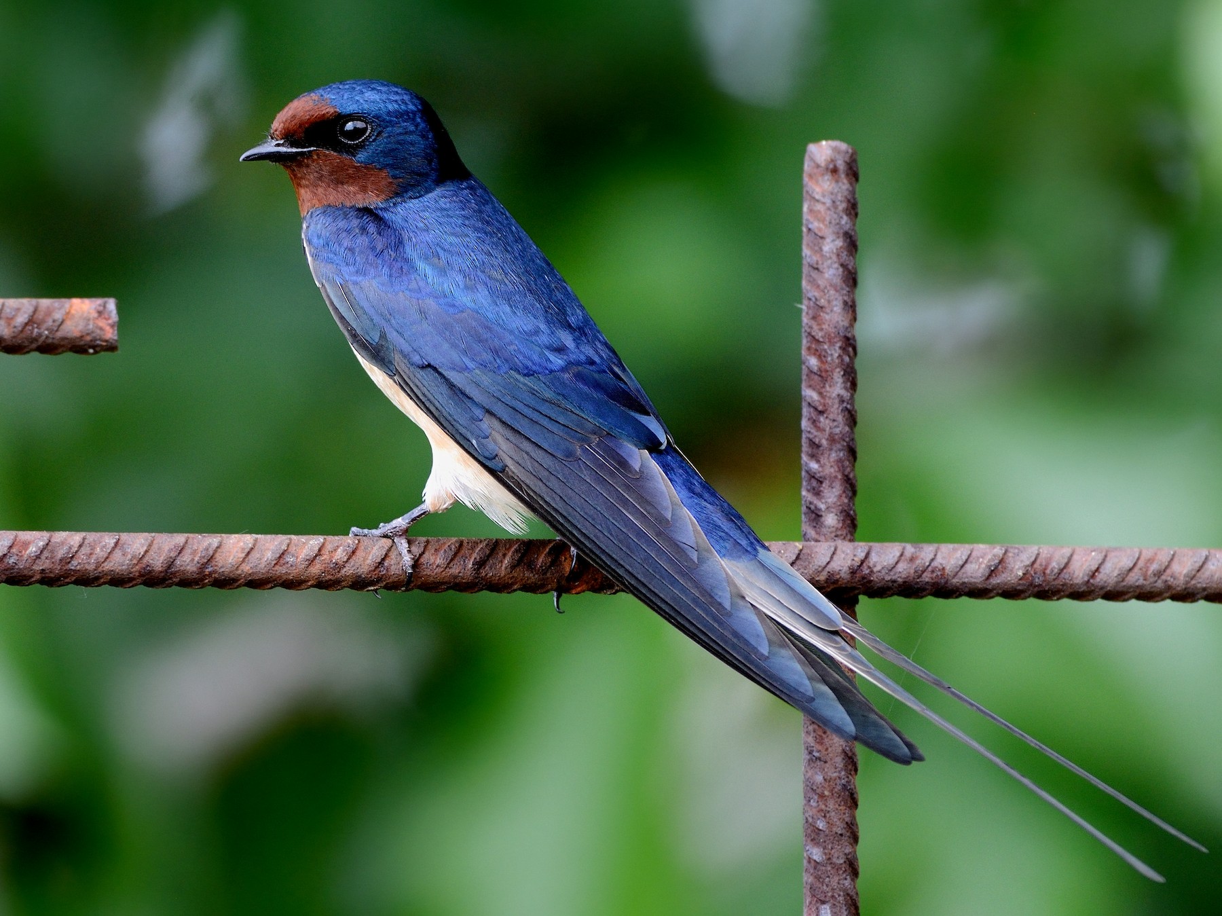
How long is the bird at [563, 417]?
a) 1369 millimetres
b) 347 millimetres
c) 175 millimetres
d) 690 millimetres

c

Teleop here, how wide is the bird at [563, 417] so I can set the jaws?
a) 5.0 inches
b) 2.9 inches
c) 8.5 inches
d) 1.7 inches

d

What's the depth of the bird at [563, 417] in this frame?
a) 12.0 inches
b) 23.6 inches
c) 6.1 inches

a

